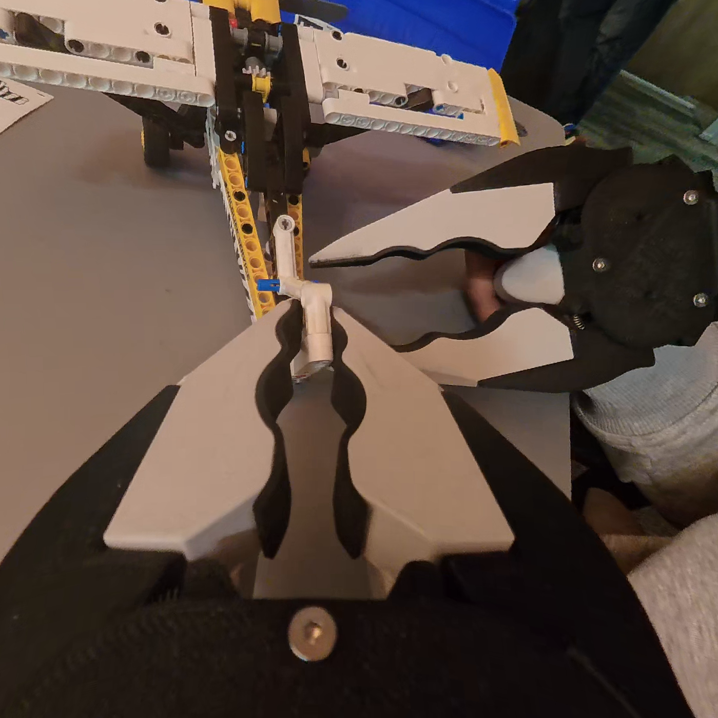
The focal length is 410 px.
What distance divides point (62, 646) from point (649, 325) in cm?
20.4

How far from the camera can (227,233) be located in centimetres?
23.9

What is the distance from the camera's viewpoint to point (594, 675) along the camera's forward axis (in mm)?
54

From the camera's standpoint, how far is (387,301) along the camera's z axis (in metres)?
0.257

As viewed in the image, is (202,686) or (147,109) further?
(147,109)

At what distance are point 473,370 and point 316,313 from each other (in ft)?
0.251

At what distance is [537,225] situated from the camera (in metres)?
0.173

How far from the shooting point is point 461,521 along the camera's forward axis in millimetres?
70

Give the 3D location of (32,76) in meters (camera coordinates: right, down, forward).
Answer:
(-0.117, -0.101, 0.135)

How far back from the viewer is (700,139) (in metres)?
3.182

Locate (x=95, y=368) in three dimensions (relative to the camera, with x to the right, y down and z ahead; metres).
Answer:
(-0.117, 0.004, 0.172)

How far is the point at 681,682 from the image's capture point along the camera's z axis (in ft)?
0.572

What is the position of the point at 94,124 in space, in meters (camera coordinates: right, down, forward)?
(-0.171, -0.152, 0.248)

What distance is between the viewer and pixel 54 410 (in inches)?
6.22

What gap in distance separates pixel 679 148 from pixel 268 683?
4036mm

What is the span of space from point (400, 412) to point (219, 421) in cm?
3.8

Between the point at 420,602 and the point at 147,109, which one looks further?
the point at 147,109

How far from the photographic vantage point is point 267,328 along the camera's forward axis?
0.115 meters

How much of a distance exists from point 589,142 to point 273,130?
9.424 ft

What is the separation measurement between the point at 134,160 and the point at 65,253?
8.6 centimetres
